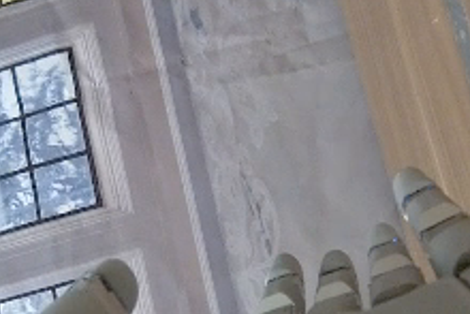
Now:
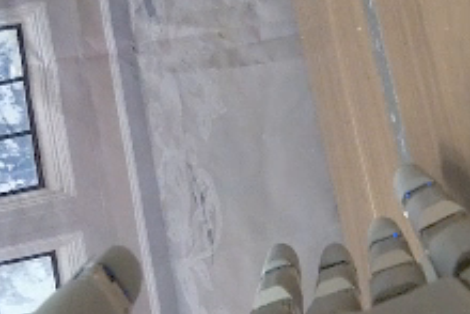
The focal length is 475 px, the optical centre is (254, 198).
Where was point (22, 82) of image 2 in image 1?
[75, 103]
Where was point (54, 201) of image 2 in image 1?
[112, 220]
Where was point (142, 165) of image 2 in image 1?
[197, 178]
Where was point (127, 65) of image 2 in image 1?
[176, 79]
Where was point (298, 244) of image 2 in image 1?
[360, 249]
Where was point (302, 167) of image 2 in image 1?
[360, 170]
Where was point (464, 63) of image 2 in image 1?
out of view
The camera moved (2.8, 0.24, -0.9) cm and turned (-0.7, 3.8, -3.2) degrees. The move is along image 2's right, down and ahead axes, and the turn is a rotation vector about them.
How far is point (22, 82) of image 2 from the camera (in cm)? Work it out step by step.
Same point in image 1: (75, 103)
Lens distortion: small, but non-square pixels can throw off triangulation
Depth by eye: about 51.8 cm
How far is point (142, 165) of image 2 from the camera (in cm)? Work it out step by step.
Same point in image 1: (197, 178)
Lens distortion: small
Without the rotation = (197, 178) rotated by (0.7, -3.8, 3.2) degrees = (166, 168)
Shift in x = 166 - 142 = 24 px
Pixels from centre = 166 - 254 = -88 px
Depth = (focal length * move right - pixels from centre * move ahead) / shift = (475 * 2.8 - (-88) * (-0.9)) / 24 = (1330 - 79.2) / 24 = 1250.8 / 24 = 52.1 cm
